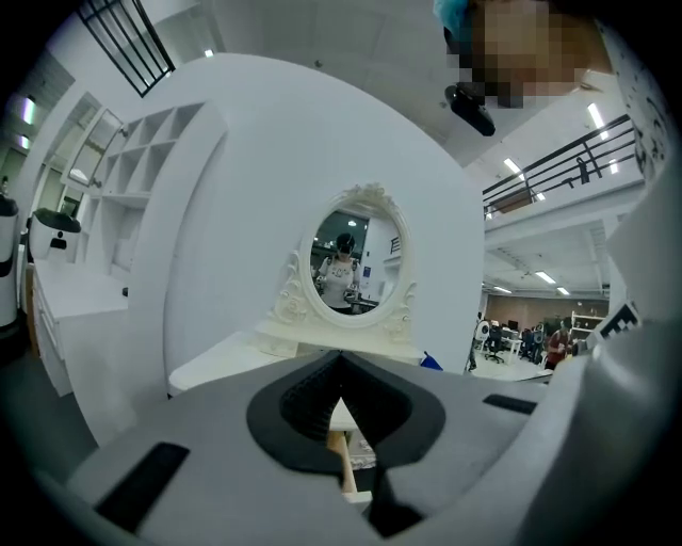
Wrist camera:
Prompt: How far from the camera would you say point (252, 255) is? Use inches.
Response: 28 inches

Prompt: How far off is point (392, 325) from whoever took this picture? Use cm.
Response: 74 centimetres

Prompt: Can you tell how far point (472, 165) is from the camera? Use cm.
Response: 349 centimetres

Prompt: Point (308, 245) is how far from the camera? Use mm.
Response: 716 millimetres

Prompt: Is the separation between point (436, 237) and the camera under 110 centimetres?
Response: yes

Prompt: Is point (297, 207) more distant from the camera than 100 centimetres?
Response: no

